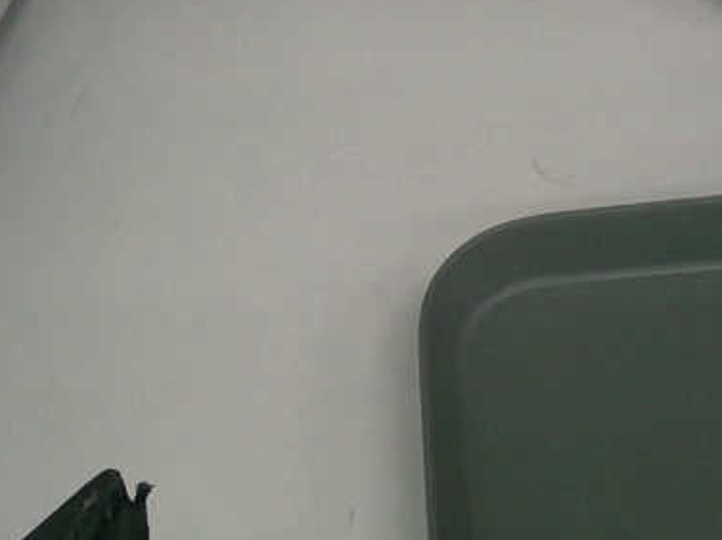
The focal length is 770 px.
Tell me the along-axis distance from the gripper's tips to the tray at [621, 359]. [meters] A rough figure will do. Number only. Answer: 0.09
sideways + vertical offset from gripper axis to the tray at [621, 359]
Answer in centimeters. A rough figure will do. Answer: right by 6; down by 4
